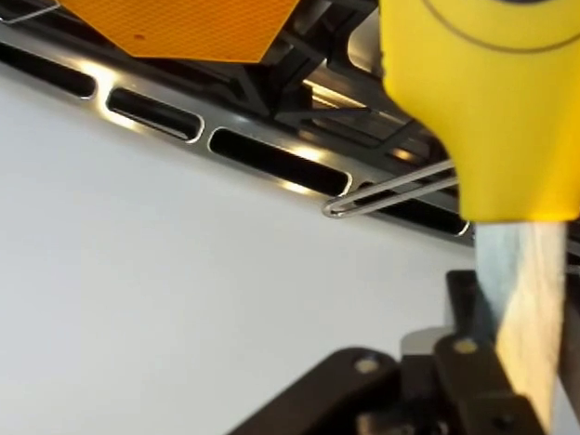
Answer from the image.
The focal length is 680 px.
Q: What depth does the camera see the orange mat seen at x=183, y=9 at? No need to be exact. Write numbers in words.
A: four hundred seventy-four millimetres
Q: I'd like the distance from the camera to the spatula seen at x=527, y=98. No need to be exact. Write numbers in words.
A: one hundred thirty-two millimetres
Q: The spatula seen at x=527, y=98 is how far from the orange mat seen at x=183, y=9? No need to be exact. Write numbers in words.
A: three hundred eighty millimetres
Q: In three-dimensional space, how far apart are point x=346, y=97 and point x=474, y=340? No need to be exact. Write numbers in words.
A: four hundred seventy-one millimetres
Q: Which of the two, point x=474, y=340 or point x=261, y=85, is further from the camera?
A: point x=261, y=85
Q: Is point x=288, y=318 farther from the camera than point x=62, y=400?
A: yes
